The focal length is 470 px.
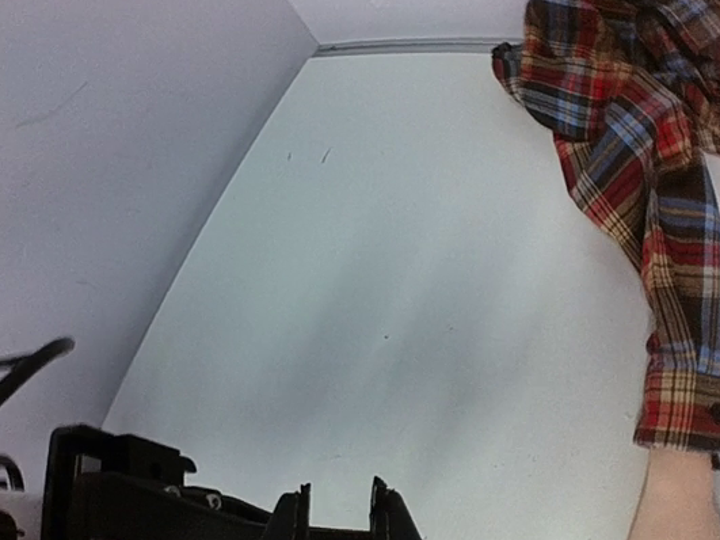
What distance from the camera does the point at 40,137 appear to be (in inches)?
17.16

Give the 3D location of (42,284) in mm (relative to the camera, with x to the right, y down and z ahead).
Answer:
(-385, 17, 478)

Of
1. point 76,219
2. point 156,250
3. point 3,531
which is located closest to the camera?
point 3,531

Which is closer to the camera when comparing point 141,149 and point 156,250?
point 141,149

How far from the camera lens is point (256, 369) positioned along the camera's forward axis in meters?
0.480

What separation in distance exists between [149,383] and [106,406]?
0.111 m

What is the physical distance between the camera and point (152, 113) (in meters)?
0.546

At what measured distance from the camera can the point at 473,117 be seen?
49.4 cm

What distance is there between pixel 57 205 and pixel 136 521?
0.499 metres

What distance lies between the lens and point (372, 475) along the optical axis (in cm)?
37.5

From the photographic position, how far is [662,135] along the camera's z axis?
1.030 feet

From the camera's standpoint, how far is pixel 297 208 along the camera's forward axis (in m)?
0.557

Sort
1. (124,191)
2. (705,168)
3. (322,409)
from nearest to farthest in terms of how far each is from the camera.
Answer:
(705,168) < (322,409) < (124,191)

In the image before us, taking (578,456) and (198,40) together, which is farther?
(198,40)

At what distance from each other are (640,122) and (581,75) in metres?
0.077

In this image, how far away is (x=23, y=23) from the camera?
0.377m

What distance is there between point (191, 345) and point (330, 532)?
481 mm

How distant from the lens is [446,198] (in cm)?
46.5

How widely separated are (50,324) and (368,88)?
20.43 inches

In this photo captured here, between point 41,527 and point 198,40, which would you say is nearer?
point 41,527

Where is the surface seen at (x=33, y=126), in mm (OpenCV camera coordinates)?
(-371, -164, 425)

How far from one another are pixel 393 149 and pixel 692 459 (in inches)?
16.95

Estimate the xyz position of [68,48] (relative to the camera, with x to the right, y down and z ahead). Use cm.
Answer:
(-33.9, -26.1, 43.0)
